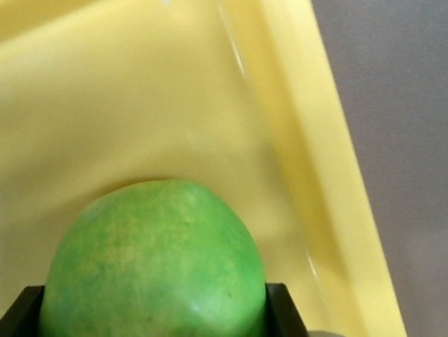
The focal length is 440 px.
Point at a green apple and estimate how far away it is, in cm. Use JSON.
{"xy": [152, 312], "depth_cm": 12.2}
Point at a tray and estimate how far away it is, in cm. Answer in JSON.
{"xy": [132, 40], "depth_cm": 15.7}
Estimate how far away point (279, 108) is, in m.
0.149
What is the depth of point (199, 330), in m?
0.124
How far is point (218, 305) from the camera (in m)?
0.127
